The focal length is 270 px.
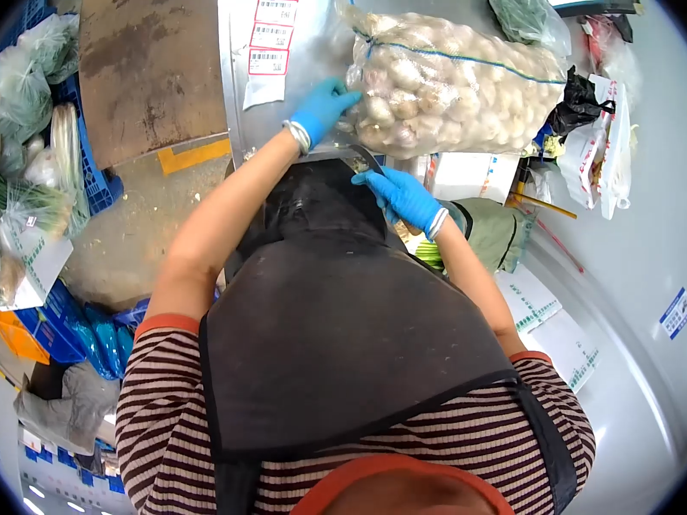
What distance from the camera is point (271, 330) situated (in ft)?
0.605

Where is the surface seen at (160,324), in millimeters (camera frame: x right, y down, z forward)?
(-162, 60, 187)

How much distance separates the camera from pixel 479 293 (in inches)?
13.52

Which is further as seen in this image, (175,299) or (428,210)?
(428,210)

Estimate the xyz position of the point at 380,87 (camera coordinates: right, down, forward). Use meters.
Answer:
(0.053, -0.241, 0.317)

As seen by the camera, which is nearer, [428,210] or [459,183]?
[428,210]

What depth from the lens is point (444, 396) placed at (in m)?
0.130

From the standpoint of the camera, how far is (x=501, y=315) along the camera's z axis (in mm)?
335

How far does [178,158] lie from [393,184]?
1.153 metres

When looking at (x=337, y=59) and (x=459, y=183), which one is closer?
(x=337, y=59)

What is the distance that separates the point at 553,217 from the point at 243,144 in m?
1.958

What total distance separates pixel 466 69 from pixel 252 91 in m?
0.346

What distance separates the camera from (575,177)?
0.646 m

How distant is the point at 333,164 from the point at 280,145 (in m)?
0.302

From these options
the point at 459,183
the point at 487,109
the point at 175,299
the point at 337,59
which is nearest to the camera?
the point at 175,299

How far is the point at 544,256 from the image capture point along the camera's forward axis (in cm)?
147.3

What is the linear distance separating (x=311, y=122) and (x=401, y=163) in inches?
24.05

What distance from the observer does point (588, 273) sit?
1377mm

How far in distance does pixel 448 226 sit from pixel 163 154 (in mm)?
1268

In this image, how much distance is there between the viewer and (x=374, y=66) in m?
0.305

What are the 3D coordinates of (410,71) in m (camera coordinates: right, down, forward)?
(0.091, -0.247, 0.280)

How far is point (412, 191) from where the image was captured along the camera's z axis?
36.5 cm

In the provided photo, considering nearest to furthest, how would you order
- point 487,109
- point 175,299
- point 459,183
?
point 175,299
point 487,109
point 459,183
